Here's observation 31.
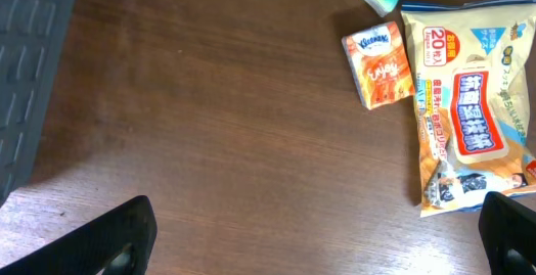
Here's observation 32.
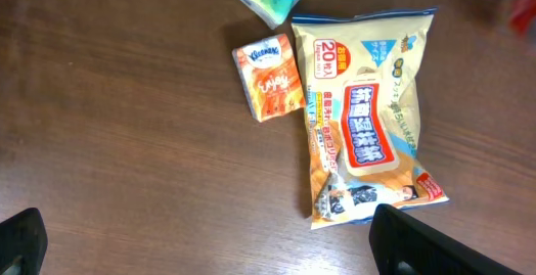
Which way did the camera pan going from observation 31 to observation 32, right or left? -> Right.
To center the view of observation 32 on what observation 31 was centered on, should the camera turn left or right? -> Left.
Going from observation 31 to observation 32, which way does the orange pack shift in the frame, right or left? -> Left.
